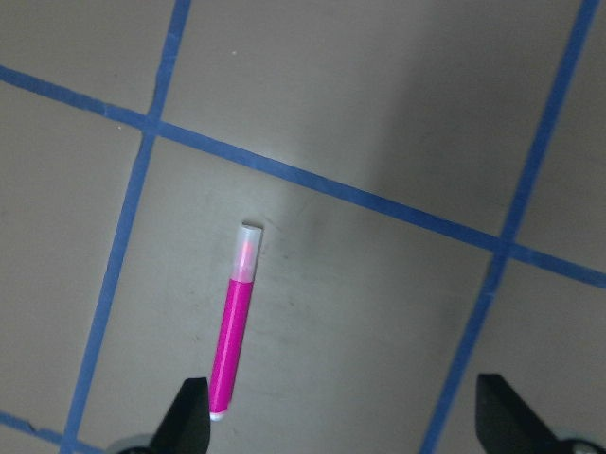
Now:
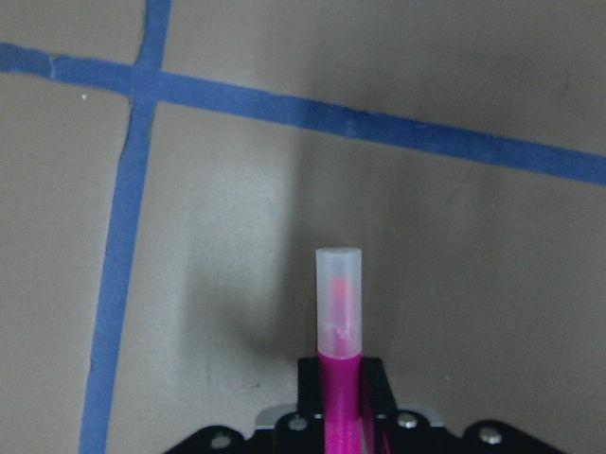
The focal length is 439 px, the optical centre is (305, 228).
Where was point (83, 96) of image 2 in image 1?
[119, 127]
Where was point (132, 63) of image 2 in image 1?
[145, 114]
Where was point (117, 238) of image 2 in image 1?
[127, 202]
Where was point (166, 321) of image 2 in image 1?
[146, 249]
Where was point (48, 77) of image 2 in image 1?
[102, 115]
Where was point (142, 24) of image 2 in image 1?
[153, 95]
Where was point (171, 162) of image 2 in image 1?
[159, 167]
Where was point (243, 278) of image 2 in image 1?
[189, 233]
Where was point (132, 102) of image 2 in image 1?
[143, 134]
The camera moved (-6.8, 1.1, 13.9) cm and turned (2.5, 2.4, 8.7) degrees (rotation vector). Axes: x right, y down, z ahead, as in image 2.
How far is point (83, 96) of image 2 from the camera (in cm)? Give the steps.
In image 1: (119, 127)
Lens distortion: small
With the camera's turn undone = (119, 127) rotated by (-2.5, -2.4, -8.7) degrees = (87, 176)
Shift in y = 176 − 96 = 80 px
Pixels from centre = 176 − 228 = -52 px
Depth = (focal length × move down − pixels from centre × move ahead) / shift = (439 × 1.1 − (-52) × 13.9) / 80 = (482.9 − (-722.8)) / 80 = 1205.7 / 80 = 15.1 cm
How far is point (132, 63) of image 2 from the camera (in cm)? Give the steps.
In image 1: (145, 114)
Lens distortion: small
With the camera's turn undone = (145, 114) rotated by (-2.5, -2.4, -8.7) degrees = (111, 159)
Shift in y = 159 − 63 = 96 px
Pixels from centre = 159 − 228 = -69 px
Depth = (focal length × move down − pixels from centre × move ahead) / shift = (439 × 1.1 − (-69) × 13.9) / 96 = (482.9 − (-959.1)) / 96 = 1442 / 96 = 15.0 cm
